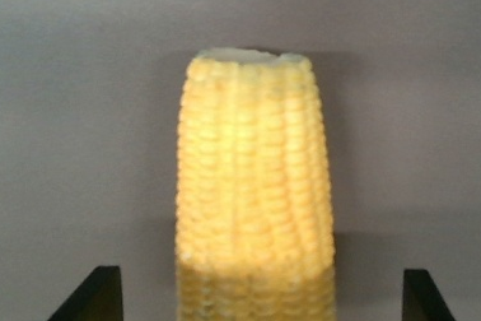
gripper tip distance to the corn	4 centimetres
